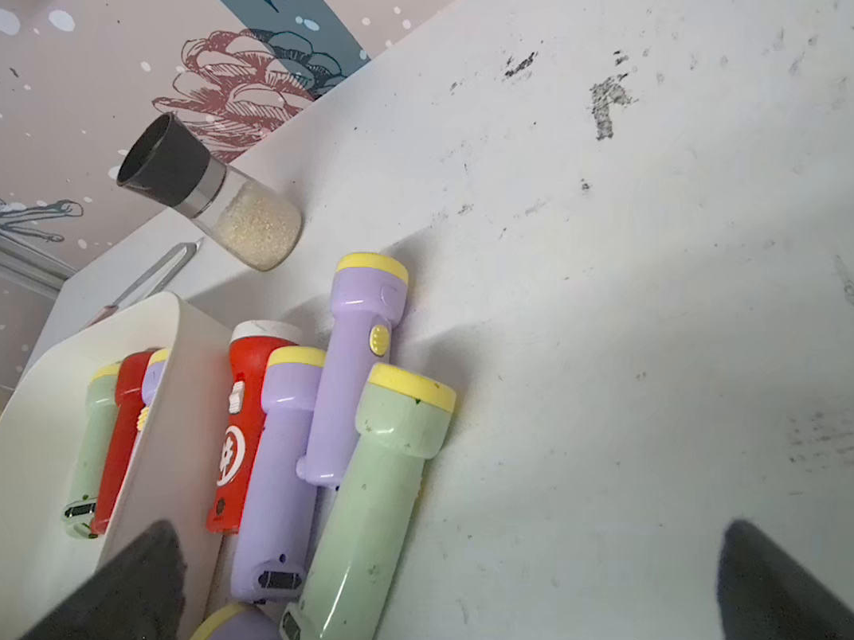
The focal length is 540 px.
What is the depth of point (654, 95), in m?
0.303
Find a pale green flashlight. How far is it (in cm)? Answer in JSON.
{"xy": [330, 621], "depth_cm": 22.3}
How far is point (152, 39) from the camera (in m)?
0.575
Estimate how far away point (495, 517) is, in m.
0.239
